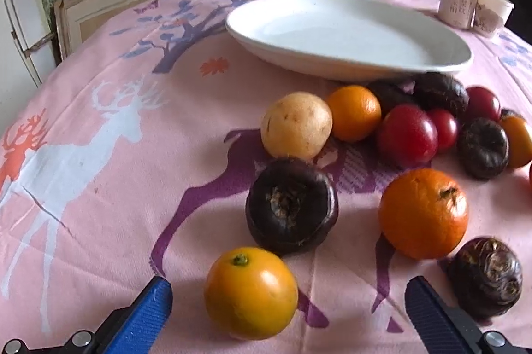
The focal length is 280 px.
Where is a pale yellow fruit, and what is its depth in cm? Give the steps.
Position in the image: (296, 124)
Edges: (261, 122), (332, 129)
Apparent size = √((332 - 261)² + (129 - 122)²) = 71 px
Physical size ≈ 4.0 cm
Depth = focal length · physical size / apparent size = 280 · 4.0 / 71 = 15.8 cm
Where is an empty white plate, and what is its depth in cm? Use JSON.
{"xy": [346, 31], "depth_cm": 28.8}
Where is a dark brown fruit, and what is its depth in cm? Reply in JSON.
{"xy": [486, 276], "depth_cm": 10.2}
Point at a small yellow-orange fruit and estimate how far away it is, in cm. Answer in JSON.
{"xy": [251, 299], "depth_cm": 9.1}
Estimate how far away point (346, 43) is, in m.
0.26
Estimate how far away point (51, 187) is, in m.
0.16
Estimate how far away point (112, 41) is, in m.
0.32
